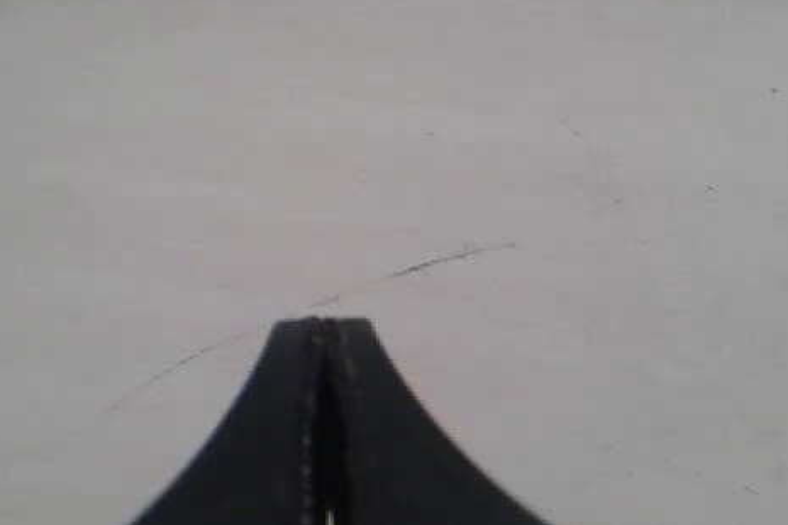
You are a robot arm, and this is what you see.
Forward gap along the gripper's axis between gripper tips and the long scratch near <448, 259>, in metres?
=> 0.244 m.
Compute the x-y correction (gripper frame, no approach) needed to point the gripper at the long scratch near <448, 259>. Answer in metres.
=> 0.063 m right; 0.107 m down.
